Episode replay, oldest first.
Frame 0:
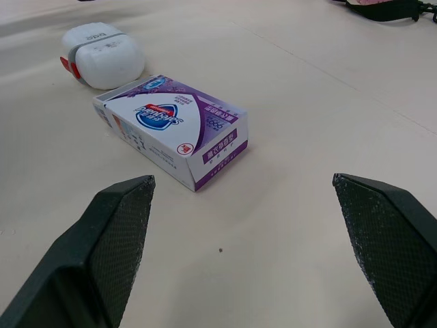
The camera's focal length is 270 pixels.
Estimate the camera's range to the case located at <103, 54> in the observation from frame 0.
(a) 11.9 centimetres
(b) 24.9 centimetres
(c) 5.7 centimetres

(b) 24.9 centimetres

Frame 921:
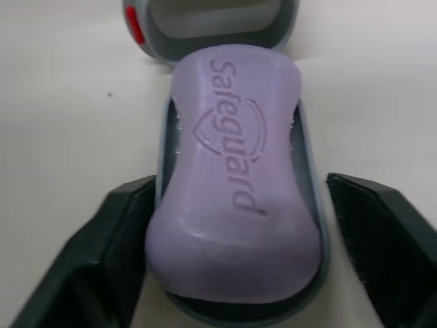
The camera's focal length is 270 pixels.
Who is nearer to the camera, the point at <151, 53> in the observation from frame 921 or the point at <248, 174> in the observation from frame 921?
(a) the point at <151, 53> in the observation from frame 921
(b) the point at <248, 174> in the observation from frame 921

(b) the point at <248, 174> in the observation from frame 921

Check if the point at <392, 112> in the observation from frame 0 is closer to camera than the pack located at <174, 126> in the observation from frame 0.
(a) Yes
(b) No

(b) No

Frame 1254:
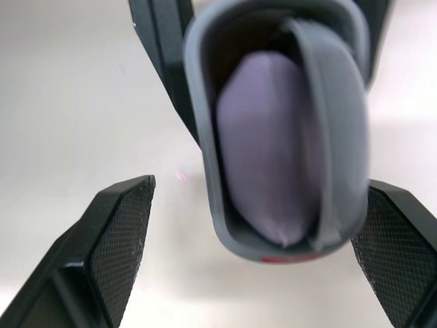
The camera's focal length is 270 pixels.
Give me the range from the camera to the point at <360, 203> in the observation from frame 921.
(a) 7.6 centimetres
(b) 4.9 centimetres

(a) 7.6 centimetres

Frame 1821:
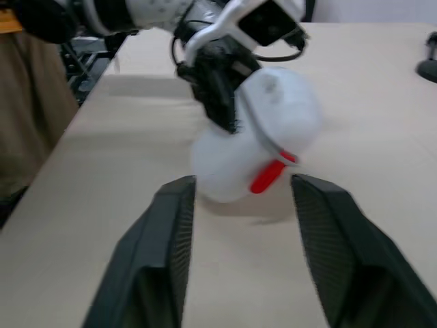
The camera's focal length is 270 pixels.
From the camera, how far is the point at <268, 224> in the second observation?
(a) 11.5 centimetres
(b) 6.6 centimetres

(b) 6.6 centimetres

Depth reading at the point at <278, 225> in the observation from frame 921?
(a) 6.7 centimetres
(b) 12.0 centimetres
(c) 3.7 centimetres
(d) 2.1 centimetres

(a) 6.7 centimetres

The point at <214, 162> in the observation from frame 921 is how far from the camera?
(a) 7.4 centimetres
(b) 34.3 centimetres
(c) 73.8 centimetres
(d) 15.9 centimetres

(a) 7.4 centimetres

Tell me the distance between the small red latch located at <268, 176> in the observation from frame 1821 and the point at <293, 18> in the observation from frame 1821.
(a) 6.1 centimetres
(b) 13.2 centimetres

(b) 13.2 centimetres

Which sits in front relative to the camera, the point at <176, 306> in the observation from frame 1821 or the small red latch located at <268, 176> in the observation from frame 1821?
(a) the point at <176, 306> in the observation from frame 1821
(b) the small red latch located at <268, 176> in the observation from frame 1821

(a) the point at <176, 306> in the observation from frame 1821

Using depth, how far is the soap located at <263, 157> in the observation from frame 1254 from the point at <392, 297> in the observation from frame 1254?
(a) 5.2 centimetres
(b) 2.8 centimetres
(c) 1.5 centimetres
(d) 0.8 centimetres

(a) 5.2 centimetres

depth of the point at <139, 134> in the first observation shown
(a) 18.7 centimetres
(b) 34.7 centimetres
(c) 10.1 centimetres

(a) 18.7 centimetres

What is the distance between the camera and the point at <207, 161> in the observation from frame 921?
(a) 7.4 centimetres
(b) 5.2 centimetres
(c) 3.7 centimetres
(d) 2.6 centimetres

(a) 7.4 centimetres

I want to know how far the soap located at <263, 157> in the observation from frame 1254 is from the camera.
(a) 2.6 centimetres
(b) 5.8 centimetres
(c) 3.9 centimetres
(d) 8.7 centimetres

(b) 5.8 centimetres

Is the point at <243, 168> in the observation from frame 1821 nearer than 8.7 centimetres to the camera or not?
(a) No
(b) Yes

(a) No

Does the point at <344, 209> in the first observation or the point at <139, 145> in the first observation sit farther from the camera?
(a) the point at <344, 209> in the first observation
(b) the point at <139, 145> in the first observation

(b) the point at <139, 145> in the first observation

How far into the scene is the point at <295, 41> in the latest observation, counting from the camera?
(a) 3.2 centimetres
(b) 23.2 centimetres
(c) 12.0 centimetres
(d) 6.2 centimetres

(b) 23.2 centimetres

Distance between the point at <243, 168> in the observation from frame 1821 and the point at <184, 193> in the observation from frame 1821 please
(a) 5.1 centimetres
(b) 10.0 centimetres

(b) 10.0 centimetres

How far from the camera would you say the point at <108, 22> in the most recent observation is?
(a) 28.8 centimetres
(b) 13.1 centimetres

(a) 28.8 centimetres

